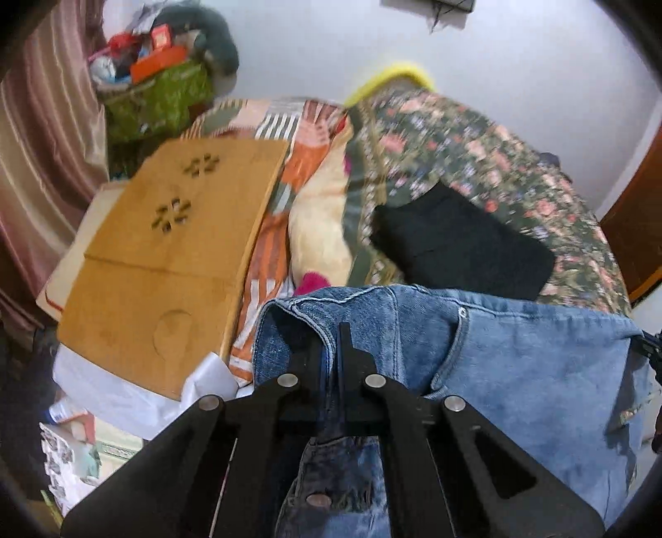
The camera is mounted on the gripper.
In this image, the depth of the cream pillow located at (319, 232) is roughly 33 cm.
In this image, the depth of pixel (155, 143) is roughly 90 cm.
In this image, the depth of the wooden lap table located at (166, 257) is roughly 31 cm.
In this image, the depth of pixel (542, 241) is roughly 31 cm.
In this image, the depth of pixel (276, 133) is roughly 58 cm.
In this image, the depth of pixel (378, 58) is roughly 89 cm.
